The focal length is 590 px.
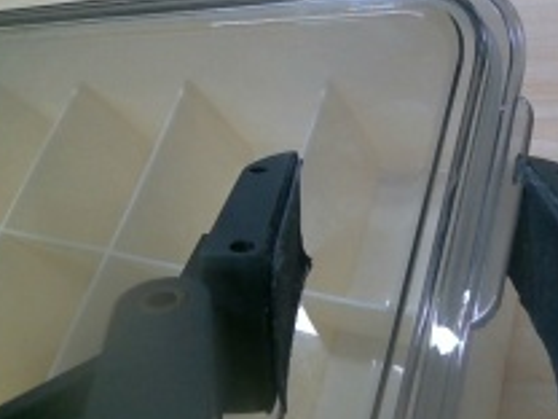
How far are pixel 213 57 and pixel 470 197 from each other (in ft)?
0.364

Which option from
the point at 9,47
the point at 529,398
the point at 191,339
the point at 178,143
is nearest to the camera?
the point at 191,339

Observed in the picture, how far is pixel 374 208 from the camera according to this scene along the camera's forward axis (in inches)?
7.29

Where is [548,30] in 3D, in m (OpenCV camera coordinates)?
(0.098, -0.065, 0.197)

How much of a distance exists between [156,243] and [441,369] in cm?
12.9

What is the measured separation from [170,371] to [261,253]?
0.063ft

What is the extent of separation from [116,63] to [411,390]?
157 mm

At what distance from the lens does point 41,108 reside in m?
0.238

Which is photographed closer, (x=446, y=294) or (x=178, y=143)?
(x=446, y=294)

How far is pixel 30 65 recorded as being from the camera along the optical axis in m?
0.221

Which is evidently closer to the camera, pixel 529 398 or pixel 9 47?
pixel 529 398

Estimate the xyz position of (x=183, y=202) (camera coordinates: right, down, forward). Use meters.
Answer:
(-0.030, -0.003, 0.194)

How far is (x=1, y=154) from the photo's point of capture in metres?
0.239

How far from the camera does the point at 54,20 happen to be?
0.657 ft

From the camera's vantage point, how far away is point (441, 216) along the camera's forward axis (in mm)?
86

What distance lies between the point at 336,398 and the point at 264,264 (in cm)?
10.5

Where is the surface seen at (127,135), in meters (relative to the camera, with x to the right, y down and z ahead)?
(-0.055, -0.028, 0.222)

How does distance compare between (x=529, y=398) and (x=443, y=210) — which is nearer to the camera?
(x=443, y=210)

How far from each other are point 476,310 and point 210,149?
13.4 centimetres

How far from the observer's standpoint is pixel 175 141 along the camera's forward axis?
0.623 feet

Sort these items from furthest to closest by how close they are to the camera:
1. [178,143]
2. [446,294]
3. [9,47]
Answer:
1. [9,47]
2. [178,143]
3. [446,294]

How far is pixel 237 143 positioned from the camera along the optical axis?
8.14 inches

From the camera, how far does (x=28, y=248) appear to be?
19.8 cm
